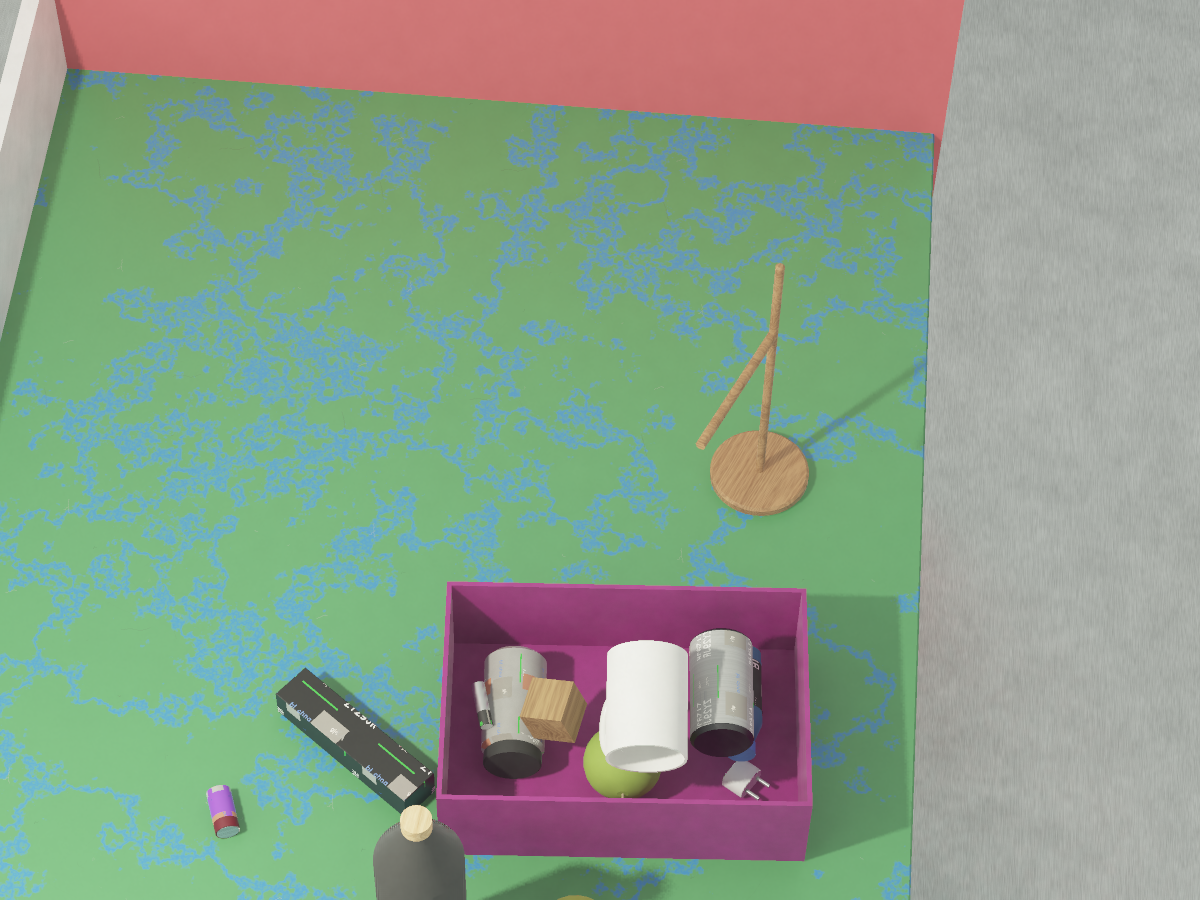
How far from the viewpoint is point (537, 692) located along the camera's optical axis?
3214 millimetres

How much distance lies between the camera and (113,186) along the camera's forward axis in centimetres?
373.6

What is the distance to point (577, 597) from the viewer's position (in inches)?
129.64

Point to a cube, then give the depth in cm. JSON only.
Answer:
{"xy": [553, 710], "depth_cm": 319.6}

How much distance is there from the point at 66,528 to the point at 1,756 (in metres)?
0.29

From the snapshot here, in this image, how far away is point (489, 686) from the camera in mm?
3280

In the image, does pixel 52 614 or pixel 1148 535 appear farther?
pixel 1148 535

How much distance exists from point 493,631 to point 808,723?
377 millimetres

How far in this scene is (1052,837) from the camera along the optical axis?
4.07 meters

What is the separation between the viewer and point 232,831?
3227mm

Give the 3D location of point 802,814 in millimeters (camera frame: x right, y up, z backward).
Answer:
(205, -370, -3148)

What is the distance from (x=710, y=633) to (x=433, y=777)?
327 mm

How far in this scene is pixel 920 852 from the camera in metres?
4.05

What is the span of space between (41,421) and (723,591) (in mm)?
829

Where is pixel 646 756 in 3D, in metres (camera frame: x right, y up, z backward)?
(0.048, -0.314, -3.184)

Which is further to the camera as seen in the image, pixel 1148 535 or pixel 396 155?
pixel 1148 535

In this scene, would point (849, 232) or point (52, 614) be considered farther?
point (849, 232)

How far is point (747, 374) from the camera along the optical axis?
324.6cm

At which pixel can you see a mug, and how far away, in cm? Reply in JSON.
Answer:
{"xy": [645, 707], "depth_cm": 312.2}
